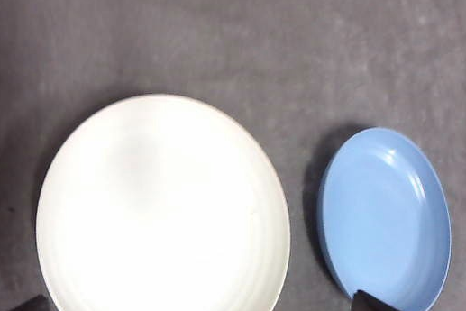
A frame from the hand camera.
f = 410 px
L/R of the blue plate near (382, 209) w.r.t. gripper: right
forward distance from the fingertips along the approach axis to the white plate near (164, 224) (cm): 19.1
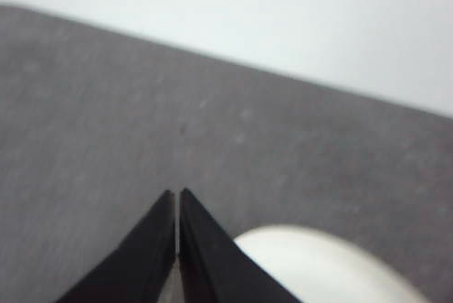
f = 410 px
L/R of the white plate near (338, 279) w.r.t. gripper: right
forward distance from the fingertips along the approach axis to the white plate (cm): 18.1
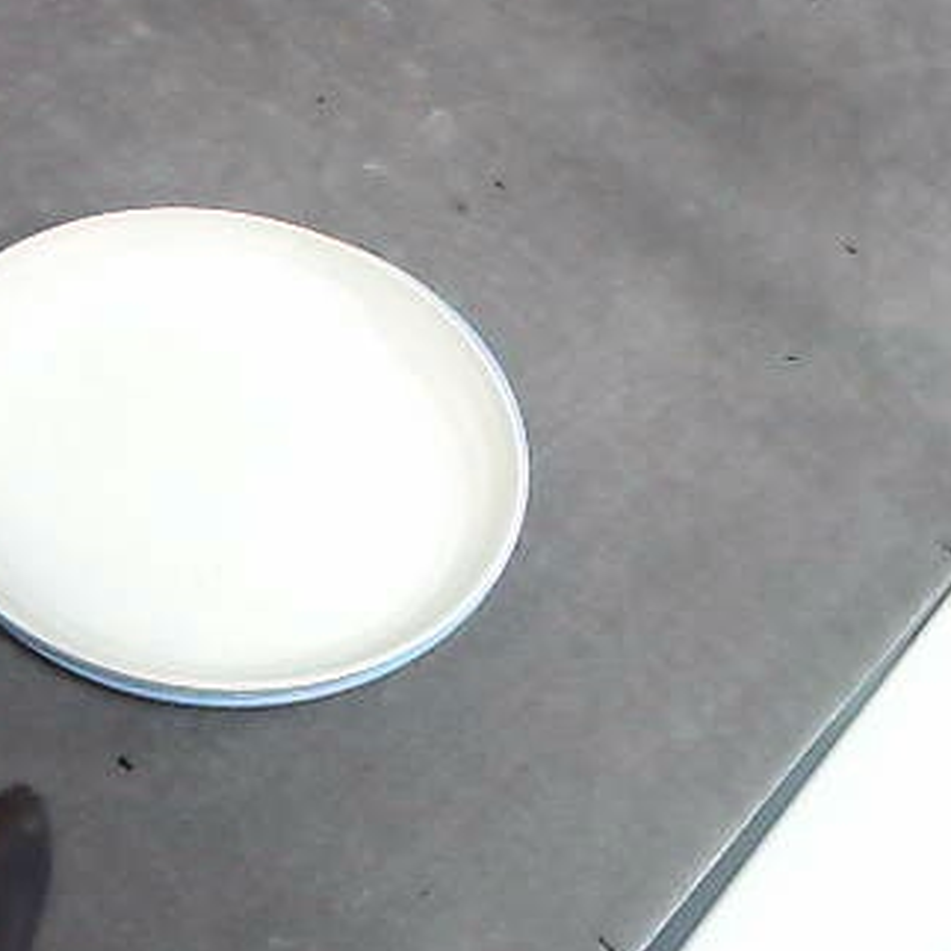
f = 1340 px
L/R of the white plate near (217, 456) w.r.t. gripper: left
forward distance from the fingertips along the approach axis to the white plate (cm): 34.5
